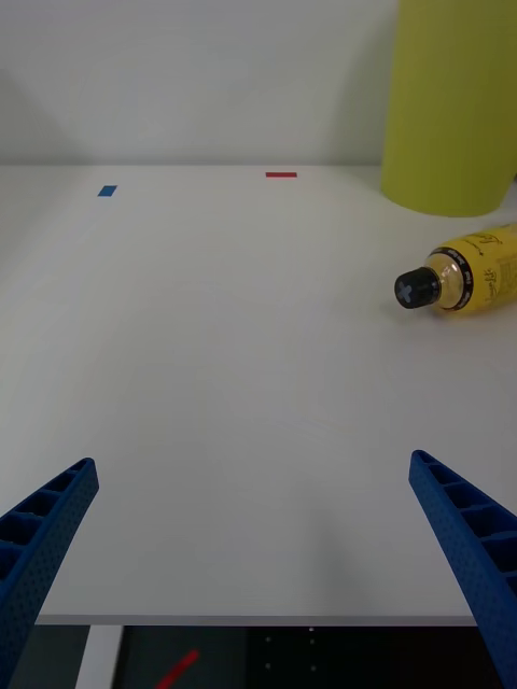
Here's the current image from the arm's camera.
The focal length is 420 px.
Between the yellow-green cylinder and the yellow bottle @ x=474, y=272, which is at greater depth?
yellow-green cylinder
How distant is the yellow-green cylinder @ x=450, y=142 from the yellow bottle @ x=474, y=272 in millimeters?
213
